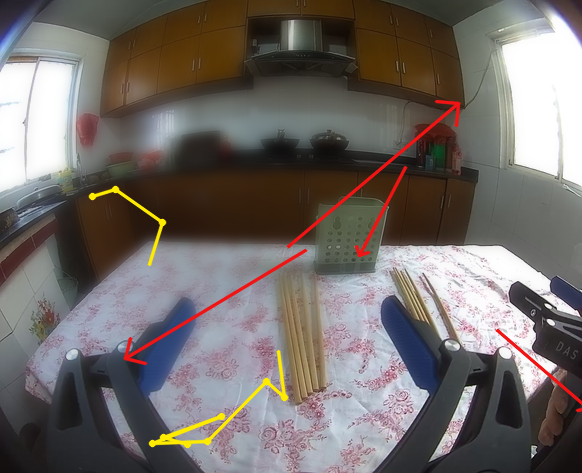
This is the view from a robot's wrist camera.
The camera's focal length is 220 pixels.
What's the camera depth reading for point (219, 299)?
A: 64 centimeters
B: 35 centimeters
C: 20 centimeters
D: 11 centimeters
B
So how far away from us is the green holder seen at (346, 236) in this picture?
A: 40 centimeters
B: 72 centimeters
A
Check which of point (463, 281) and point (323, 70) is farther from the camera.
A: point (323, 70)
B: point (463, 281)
A
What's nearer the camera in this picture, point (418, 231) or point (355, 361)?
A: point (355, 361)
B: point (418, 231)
A
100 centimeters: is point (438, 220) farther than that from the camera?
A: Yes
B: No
A
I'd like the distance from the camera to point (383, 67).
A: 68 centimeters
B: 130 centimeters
B
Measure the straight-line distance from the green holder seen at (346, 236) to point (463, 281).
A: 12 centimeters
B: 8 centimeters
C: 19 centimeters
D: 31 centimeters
D
